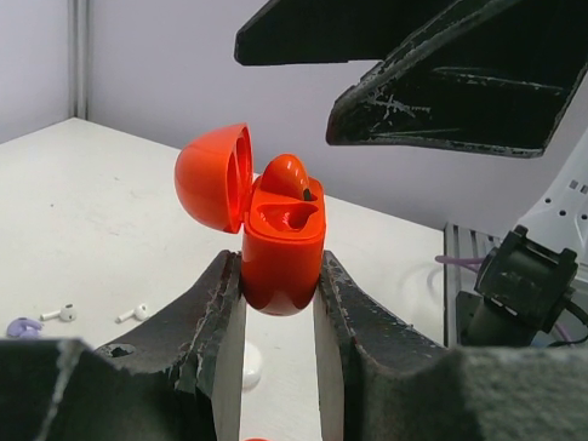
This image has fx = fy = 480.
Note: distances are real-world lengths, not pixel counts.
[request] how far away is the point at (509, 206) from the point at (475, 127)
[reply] The vector from the point at (475, 127) to the point at (509, 206) has a length of 691 mm.
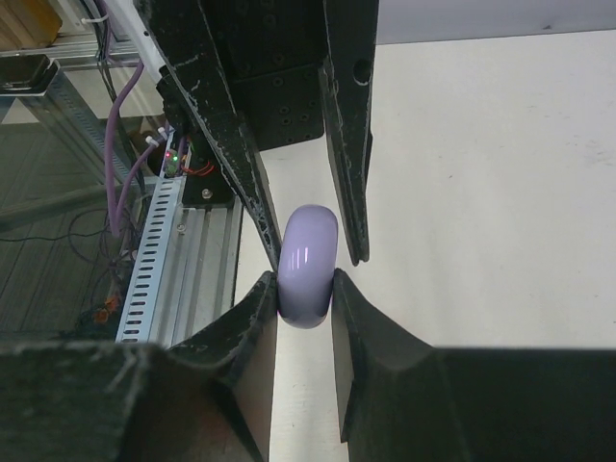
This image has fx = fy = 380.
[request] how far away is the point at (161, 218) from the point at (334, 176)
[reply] The vector from the point at (334, 176) to the point at (161, 218) has a length of 384 mm.
